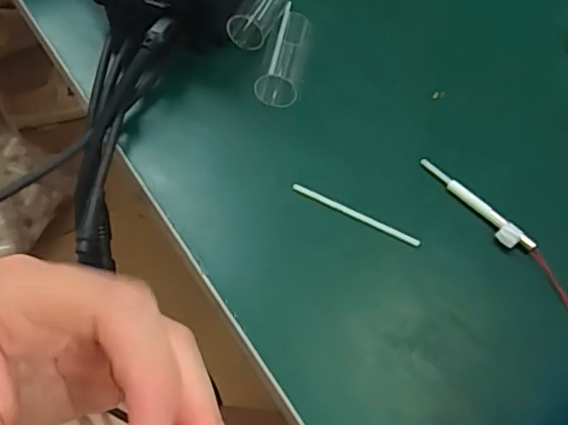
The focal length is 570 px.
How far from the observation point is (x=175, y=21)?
0.925 ft

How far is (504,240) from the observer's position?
24.1 cm

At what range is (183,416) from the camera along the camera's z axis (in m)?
0.152

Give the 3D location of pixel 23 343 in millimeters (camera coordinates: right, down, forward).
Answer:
(-72, 36, 156)

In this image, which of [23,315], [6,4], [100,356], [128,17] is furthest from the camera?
[6,4]

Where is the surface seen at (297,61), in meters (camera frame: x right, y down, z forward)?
(0.007, -0.080, 0.301)

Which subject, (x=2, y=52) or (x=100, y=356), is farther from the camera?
(x=2, y=52)

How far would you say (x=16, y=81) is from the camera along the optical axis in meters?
1.246

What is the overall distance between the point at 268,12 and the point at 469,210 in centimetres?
15.5

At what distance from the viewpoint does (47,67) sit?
1202 mm

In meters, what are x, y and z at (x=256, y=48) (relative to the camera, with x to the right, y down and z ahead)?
(-0.015, -0.089, 0.306)

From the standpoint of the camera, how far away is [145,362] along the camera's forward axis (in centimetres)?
13.9

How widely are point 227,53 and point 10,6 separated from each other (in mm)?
1089

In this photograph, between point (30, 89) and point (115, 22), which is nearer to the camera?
point (115, 22)

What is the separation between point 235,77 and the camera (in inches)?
11.82

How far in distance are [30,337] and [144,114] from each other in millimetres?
149

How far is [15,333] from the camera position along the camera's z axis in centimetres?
15.3

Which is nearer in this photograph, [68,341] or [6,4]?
[68,341]

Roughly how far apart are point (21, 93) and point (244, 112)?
1.136 m

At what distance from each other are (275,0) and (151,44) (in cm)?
8.7

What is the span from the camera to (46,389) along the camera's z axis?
185mm

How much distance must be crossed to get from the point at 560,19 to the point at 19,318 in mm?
326

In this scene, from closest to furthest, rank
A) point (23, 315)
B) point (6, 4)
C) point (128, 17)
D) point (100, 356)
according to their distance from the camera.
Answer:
point (23, 315) < point (100, 356) < point (128, 17) < point (6, 4)
